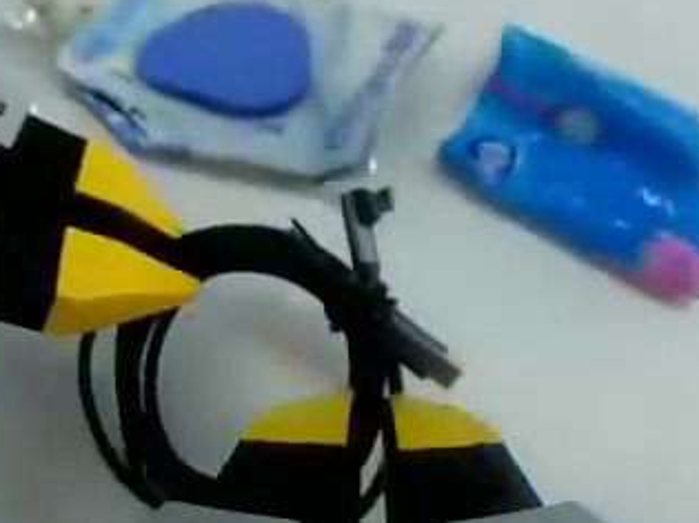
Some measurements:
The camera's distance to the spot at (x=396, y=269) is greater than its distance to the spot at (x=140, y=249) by 4.3 cm.
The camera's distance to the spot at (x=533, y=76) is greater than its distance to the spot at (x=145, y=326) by 2.4 cm.
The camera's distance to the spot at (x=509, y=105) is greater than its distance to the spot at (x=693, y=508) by 5.8 cm.
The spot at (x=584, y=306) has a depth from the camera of 16.5 cm.
